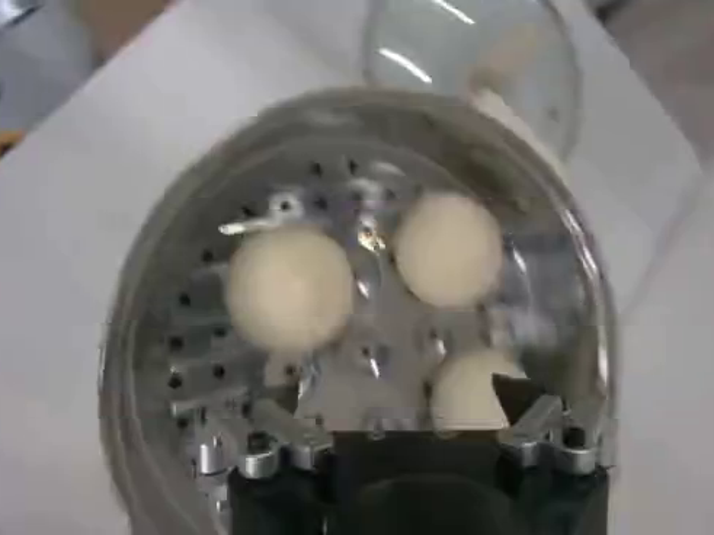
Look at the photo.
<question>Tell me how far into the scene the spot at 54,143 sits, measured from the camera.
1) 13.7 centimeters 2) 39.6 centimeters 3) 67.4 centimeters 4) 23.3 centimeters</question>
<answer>2</answer>
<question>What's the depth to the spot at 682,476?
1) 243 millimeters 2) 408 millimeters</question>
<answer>2</answer>
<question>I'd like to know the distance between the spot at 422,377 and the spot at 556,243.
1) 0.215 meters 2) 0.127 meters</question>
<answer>2</answer>
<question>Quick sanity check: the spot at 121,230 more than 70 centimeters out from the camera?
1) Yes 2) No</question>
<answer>2</answer>
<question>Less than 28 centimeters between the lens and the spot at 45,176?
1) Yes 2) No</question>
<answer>2</answer>
